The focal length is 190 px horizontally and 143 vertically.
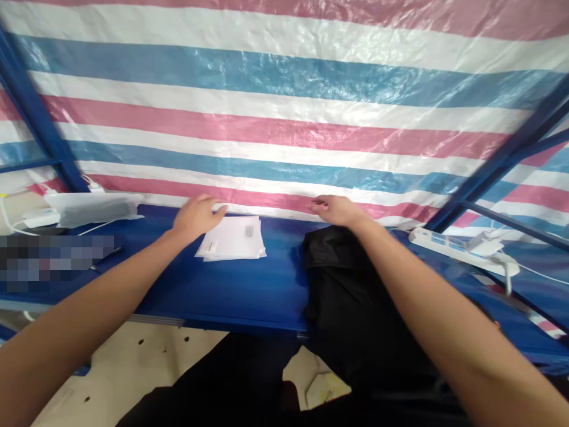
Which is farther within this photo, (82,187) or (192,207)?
(82,187)

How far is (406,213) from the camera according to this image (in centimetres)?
66.7

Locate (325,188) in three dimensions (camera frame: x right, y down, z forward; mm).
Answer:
(122, -99, 585)

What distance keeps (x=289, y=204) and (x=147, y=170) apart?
1.569ft

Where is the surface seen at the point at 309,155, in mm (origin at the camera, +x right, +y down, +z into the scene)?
(64, -208, 509)

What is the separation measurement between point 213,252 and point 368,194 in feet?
1.560

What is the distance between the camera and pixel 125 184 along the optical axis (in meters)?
0.589

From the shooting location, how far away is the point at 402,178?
535mm

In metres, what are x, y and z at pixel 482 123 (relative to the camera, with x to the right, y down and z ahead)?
(0.432, -0.263, 0.459)

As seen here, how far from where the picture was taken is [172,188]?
1.944 feet

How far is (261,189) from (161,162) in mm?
319

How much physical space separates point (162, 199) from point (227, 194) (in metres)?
0.224

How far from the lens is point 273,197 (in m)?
0.611

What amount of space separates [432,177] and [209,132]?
2.066ft

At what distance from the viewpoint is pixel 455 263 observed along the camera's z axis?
0.585 meters

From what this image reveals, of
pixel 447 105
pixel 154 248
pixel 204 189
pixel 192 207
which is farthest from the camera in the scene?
pixel 204 189

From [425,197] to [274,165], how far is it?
48.3 cm

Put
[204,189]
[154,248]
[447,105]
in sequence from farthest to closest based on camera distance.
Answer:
[204,189], [447,105], [154,248]

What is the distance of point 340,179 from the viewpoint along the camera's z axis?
0.568 metres

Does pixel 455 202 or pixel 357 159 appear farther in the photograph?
pixel 455 202

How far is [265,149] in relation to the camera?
492 millimetres

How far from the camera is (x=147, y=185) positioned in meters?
0.588

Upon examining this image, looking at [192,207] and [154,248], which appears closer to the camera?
[154,248]
